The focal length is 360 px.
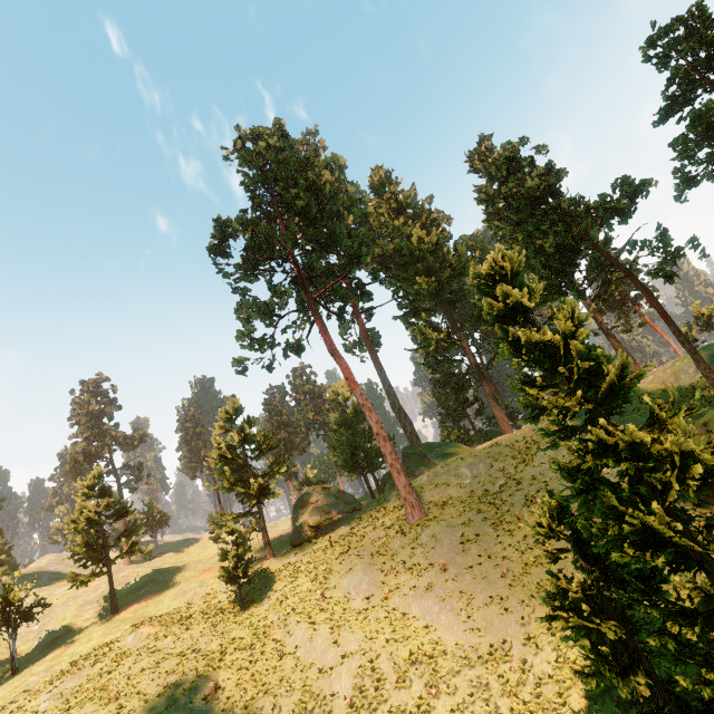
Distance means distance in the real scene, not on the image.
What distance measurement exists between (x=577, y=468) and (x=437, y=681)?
14.3 metres

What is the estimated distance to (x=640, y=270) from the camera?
53250 mm

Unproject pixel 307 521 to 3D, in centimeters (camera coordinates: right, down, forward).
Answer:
(-496, 1645, 3569)

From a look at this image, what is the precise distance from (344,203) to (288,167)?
51.8 ft

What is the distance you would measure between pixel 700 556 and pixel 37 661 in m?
45.9

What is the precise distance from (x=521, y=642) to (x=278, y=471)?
2632 cm

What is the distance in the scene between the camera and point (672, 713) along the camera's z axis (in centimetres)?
986

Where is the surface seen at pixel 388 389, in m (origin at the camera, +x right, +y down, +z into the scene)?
(4.43, 4.58, 49.69)

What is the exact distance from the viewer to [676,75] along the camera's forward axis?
2633 cm

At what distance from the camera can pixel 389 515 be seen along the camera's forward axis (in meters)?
32.6

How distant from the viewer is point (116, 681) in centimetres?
2252

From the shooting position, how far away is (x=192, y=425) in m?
72.6

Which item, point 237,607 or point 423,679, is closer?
point 423,679

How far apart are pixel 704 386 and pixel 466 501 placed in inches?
795

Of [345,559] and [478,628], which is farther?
[345,559]

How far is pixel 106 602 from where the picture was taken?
37.8 m

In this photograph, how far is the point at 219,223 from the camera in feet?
105

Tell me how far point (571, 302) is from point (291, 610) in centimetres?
2572

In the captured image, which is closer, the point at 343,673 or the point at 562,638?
the point at 562,638

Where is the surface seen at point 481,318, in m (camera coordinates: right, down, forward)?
(18.39, -5.69, 52.78)

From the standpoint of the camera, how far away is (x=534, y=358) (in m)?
10.8

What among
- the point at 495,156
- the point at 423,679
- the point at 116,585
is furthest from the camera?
the point at 495,156

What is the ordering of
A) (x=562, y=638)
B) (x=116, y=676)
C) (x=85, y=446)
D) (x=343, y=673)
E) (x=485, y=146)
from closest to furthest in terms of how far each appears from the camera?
(x=562, y=638), (x=343, y=673), (x=116, y=676), (x=485, y=146), (x=85, y=446)
